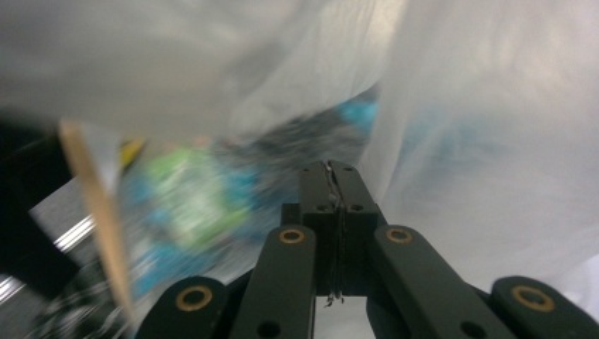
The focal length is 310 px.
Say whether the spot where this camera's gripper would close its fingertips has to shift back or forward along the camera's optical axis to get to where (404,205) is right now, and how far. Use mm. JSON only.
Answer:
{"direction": "forward", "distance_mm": 92}

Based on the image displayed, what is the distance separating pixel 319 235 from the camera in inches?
3.20

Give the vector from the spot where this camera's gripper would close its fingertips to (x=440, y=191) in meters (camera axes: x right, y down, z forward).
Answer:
(0.085, 0.008, 0.091)

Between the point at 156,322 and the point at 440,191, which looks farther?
the point at 440,191

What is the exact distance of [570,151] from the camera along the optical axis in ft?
0.631

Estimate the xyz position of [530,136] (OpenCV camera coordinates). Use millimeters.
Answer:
(157, -22, 207)

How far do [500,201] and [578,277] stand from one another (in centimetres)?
5.1

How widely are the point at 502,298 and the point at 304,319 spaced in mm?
36

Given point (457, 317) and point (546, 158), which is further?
point (546, 158)

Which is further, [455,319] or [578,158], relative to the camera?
[578,158]

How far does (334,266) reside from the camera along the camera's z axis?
8.2 centimetres

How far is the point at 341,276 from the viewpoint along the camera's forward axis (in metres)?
0.082

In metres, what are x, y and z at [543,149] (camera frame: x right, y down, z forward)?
(0.159, -0.013, 0.198)

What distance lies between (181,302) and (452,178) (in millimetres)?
196

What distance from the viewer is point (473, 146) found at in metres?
0.214

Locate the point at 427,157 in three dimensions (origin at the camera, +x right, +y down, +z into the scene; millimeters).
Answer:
(91, -8, 217)

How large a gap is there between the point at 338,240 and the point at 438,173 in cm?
15.5

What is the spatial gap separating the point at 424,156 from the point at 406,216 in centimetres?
4.9

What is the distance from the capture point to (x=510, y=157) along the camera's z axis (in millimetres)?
202

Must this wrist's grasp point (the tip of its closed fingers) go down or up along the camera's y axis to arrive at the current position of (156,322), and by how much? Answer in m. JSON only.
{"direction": "down", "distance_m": 0.019}

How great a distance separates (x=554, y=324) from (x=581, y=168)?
189mm

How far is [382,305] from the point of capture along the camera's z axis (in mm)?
69

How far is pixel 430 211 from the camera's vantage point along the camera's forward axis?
0.648 feet

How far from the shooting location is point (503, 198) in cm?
18.9

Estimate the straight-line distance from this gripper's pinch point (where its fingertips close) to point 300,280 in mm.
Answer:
57
